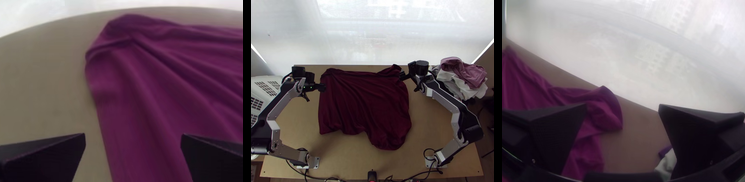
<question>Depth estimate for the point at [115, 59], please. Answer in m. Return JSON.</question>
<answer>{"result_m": 0.261}</answer>
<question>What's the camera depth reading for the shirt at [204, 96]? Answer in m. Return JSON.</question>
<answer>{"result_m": 0.226}</answer>
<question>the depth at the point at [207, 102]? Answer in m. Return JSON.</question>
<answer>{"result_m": 0.219}</answer>
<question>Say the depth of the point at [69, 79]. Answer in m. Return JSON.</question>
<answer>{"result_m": 0.252}</answer>
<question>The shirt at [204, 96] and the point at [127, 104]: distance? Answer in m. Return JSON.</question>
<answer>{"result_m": 0.111}</answer>
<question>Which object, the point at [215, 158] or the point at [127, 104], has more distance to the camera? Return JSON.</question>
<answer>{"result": "point at [127, 104]"}</answer>
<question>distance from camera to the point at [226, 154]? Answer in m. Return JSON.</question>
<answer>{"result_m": 0.057}</answer>
